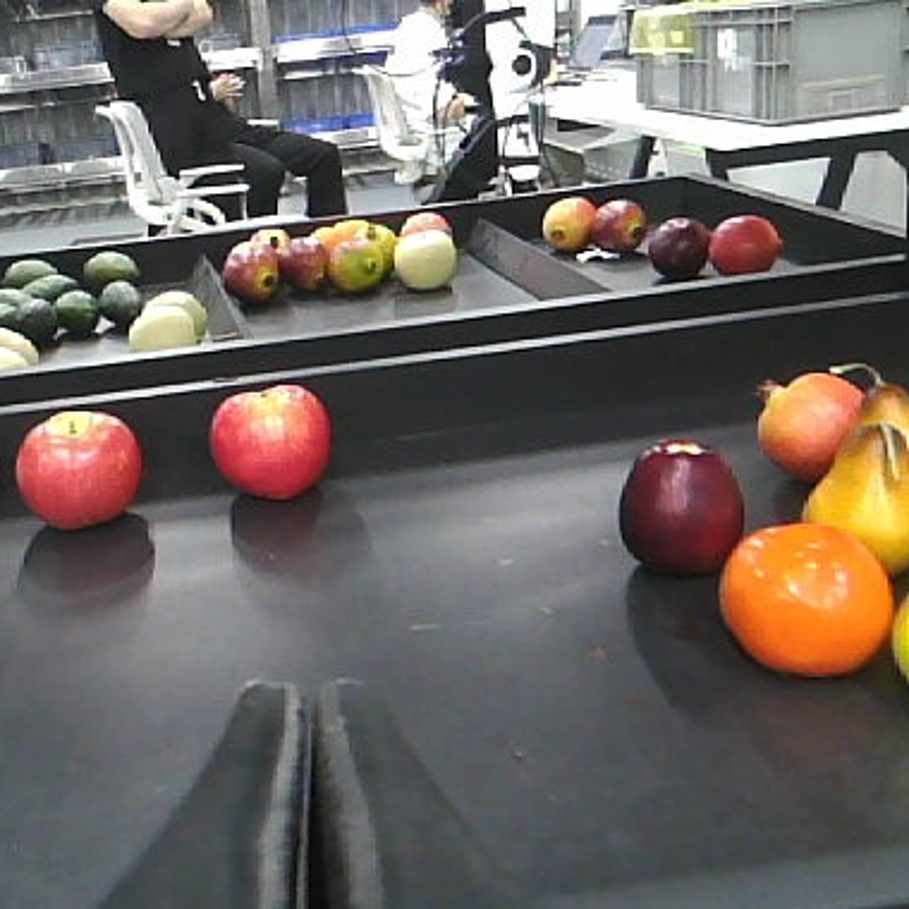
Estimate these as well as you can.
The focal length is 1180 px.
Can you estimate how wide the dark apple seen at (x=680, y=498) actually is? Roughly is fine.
About 71 mm.
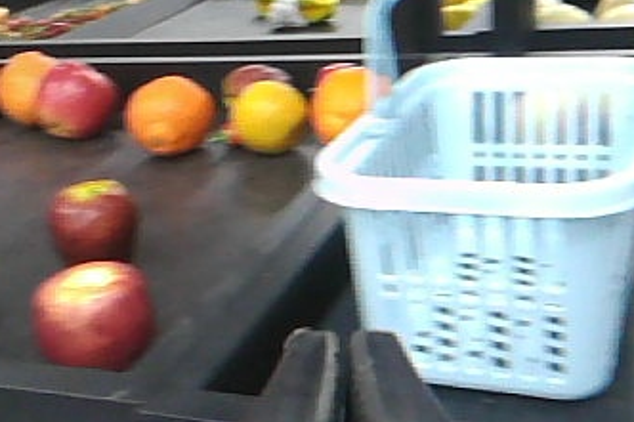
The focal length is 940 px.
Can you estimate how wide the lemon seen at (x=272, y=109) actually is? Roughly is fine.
About 83 mm.
